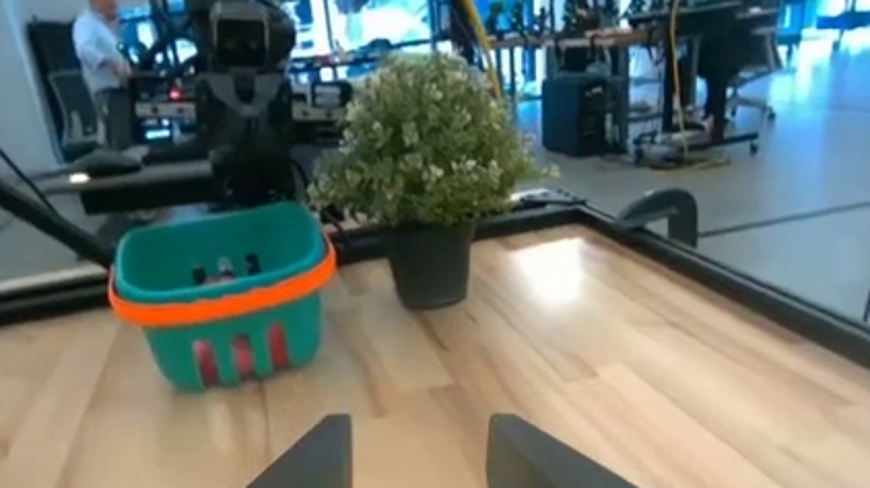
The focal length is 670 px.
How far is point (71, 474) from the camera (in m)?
0.436
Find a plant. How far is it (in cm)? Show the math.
Pixel: (427, 163)
Endpoints: (366, 214), (487, 93)
Apparent size = sqrt((487 - 366)**2 + (214 - 93)**2) = 171 px
Actual size ~ 13.8 cm
Depth = focal length * actual size / apparent size = 670 * 13.8 / 171 = 54.1 cm
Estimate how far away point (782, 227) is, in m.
3.193
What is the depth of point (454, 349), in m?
0.533
